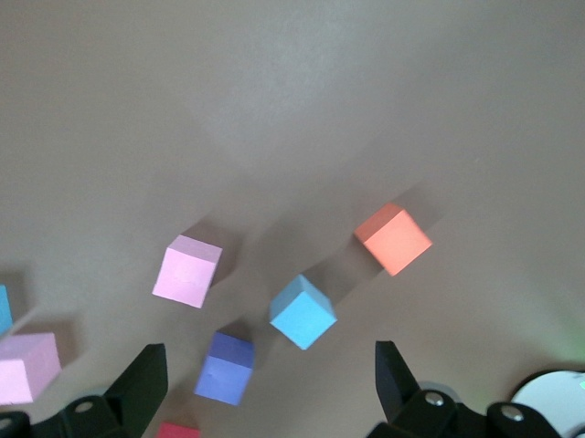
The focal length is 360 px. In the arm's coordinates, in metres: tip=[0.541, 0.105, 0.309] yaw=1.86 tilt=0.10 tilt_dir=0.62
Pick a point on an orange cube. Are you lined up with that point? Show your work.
Orange cube: pixel (390, 234)
Spot straight below the gripper: (276, 215)
Error right in the picture ≈ 0.137 m
Error up in the picture ≈ -0.015 m
Picture right, in the arm's axes = (cos(yaw), sin(yaw)) = (cos(1.86), sin(1.86)) = (-0.285, 0.958)
Picture up, in the arm's axes = (-sin(yaw), cos(yaw)) = (-0.958, -0.285)
Move = error right × picture right + error up × picture up = 0.137 × (-0.285, 0.958) + (-0.015) × (-0.958, -0.285) = (-0.025, 0.136) m
Goal = tip + move = (0.541, 0.105) + (-0.025, 0.136) = (0.516, 0.241) m
Distance to move = √((-0.025)² + 0.136²) = 0.138 m
Lined up (within 0.02 m)? 0.138 ≥ 0.02, so no
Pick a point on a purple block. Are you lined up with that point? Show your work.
Purple block: pixel (189, 262)
Spot straight below the gripper: (276, 215)
Error right in the picture ≈ -0.104 m
Error up in the picture ≈ -0.043 m
Picture right, in the arm's axes = (cos(yaw), sin(yaw)) = (cos(1.86), sin(1.86)) = (-0.285, 0.958)
Picture up, in the arm's axes = (-sin(yaw), cos(yaw)) = (-0.958, -0.285)
Move = error right × picture right + error up × picture up = -0.104 × (-0.285, 0.958) + (-0.043) × (-0.958, -0.285) = (0.071, -0.087) m
Goal = tip + move = (0.541, 0.105) + (0.071, -0.087) = (0.612, 0.018) m
Distance to move = √(0.071² + (-0.087)²) = 0.112 m
Lined up (within 0.02 m)? 0.112 ≥ 0.02, so no
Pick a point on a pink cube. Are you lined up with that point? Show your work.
Pink cube: pixel (29, 358)
Spot straight below the gripper: (276, 215)
Error right in the picture ≈ -0.314 m
Error up in the picture ≈ -0.167 m
Picture right, in the arm's axes = (cos(yaw), sin(yaw)) = (cos(1.86), sin(1.86)) = (-0.285, 0.958)
Picture up, in the arm's axes = (-sin(yaw), cos(yaw)) = (-0.958, -0.285)
Move = error right × picture right + error up × picture up = -0.314 × (-0.285, 0.958) + (-0.167) × (-0.958, -0.285) = (0.249, -0.253) m
Goal = tip + move = (0.541, 0.105) + (0.249, -0.253) = (0.790, -0.148) m
Distance to move = √(0.249² + (-0.253)²) = 0.355 m
Lined up (within 0.02 m)? 0.355 ≥ 0.02, so no
